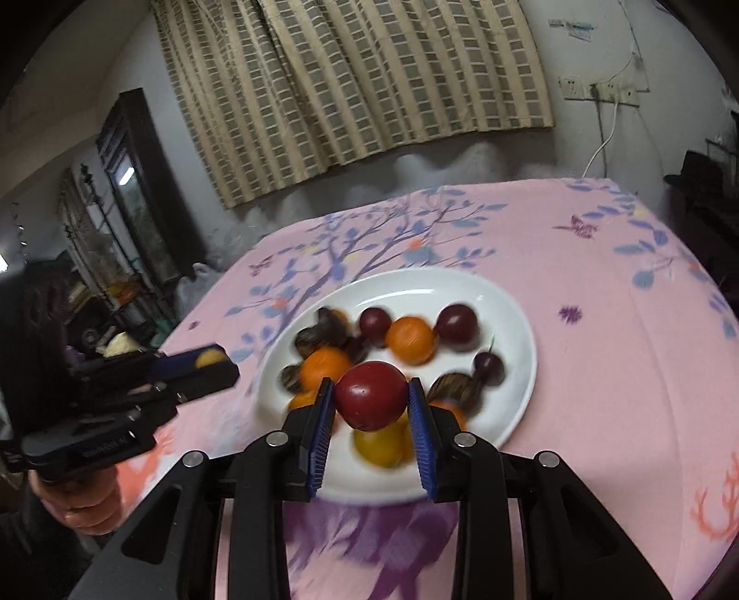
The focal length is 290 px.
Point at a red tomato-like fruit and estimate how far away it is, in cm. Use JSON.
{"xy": [370, 396], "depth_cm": 10.8}
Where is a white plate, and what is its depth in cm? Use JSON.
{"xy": [421, 292], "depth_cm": 31.7}
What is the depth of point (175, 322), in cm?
180.1
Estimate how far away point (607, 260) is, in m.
0.255
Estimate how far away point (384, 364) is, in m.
0.121
